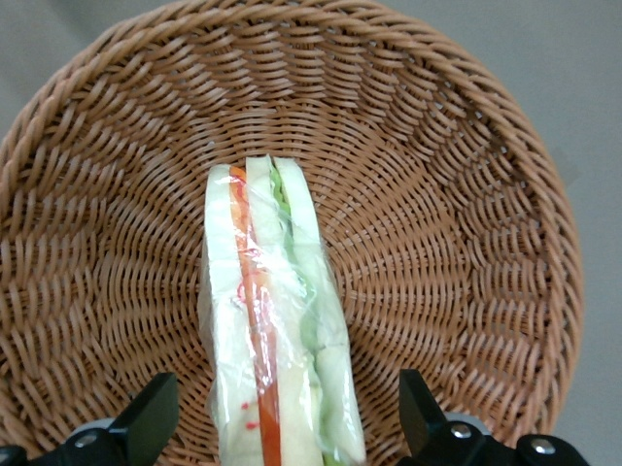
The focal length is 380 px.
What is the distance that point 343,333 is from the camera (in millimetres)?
139

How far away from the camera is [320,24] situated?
17.5cm

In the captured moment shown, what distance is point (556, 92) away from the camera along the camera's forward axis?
235mm

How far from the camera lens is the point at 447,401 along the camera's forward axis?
0.703ft

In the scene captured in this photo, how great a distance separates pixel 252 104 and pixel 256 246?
0.10 m

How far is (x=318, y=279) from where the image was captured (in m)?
0.15

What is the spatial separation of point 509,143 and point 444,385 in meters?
0.14

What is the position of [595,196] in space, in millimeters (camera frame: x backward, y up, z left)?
(-238, 27, -179)

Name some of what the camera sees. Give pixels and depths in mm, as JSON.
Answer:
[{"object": "wrapped sandwich", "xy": [277, 331], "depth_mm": 132}, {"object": "reddish-brown wicker basket", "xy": [457, 223], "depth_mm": 221}]

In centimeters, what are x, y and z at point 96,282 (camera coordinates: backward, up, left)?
(-21.6, -2.5, 12.6)

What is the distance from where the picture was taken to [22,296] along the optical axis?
0.19 metres

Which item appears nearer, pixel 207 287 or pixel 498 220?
pixel 207 287

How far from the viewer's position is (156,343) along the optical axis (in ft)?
0.72

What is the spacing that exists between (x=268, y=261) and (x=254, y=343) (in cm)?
3.4

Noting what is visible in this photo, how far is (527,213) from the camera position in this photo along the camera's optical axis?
185 millimetres

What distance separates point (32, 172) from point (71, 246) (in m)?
0.04

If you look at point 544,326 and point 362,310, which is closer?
point 544,326

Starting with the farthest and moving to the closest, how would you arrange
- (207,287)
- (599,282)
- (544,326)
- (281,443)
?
(599,282), (544,326), (207,287), (281,443)
